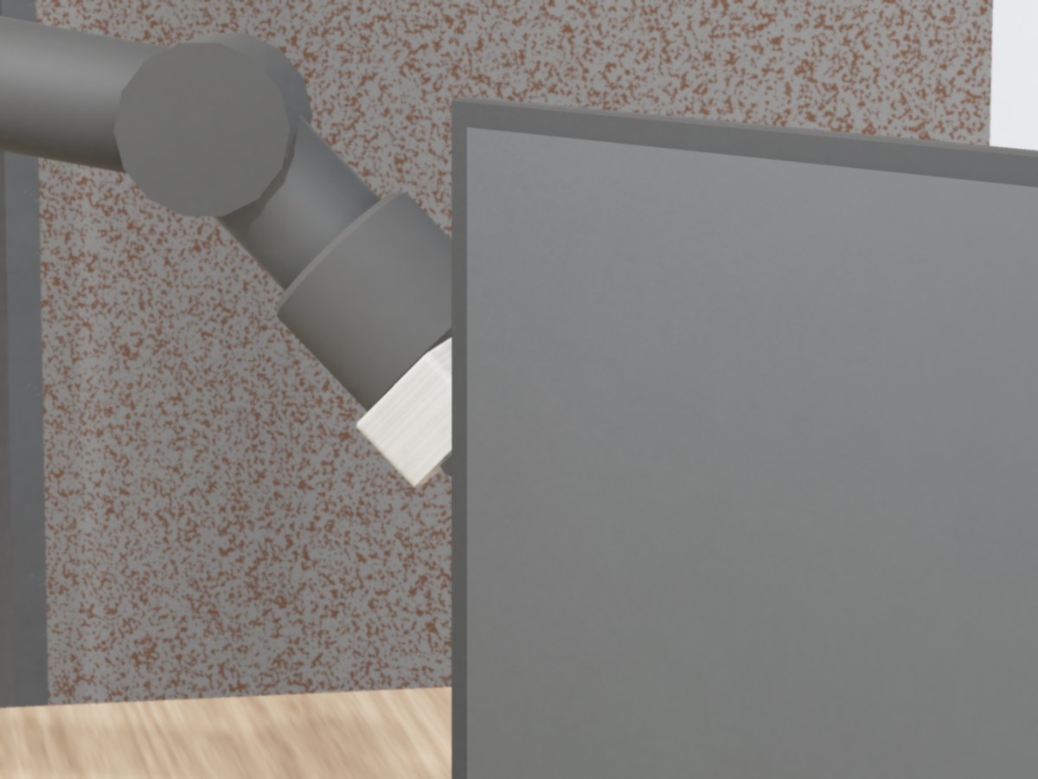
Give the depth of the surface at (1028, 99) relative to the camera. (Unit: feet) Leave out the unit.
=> 6.7
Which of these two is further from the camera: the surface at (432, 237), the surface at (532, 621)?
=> surface at (432, 237)
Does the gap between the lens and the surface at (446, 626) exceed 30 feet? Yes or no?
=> No
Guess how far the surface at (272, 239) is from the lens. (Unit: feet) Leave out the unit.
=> 4.5
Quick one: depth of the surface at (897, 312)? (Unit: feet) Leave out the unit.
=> 3.2
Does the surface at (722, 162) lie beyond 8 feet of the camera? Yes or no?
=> No
